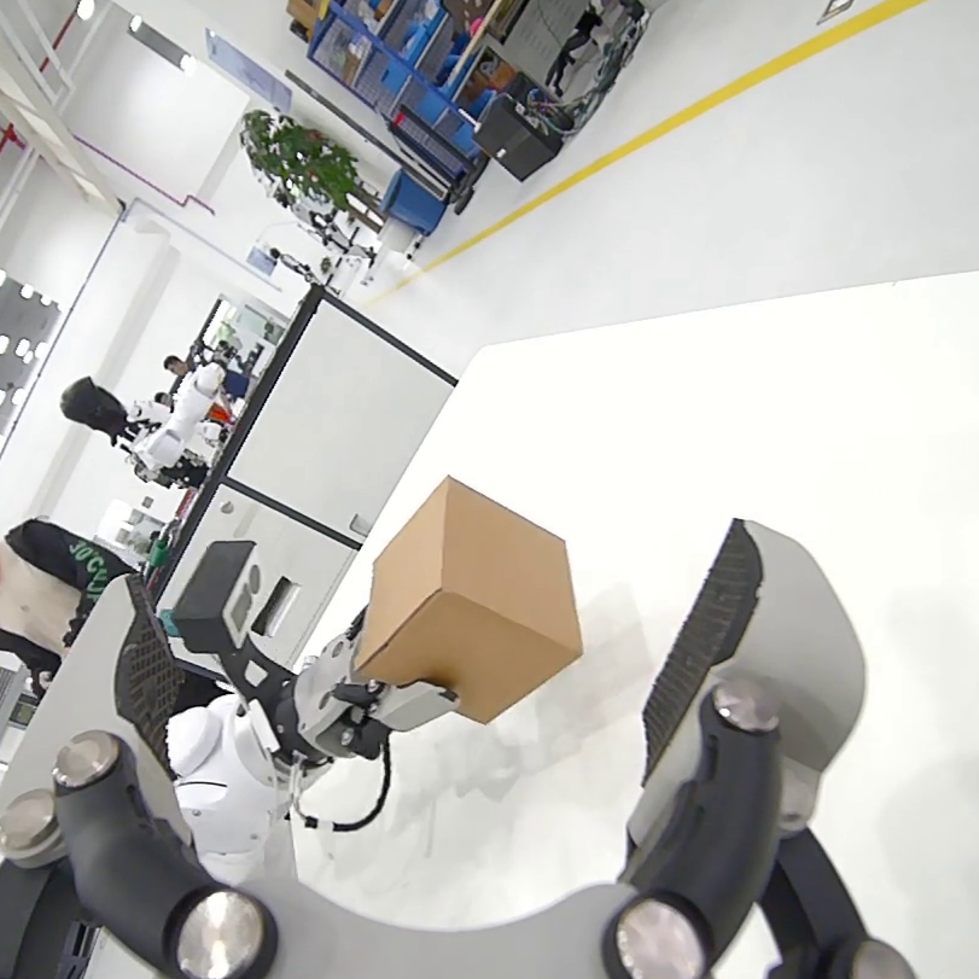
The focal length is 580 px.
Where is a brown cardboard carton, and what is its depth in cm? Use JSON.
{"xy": [473, 610], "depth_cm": 26.5}
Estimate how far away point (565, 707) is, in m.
0.360
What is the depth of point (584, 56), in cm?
302.3
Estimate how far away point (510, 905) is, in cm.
32.0
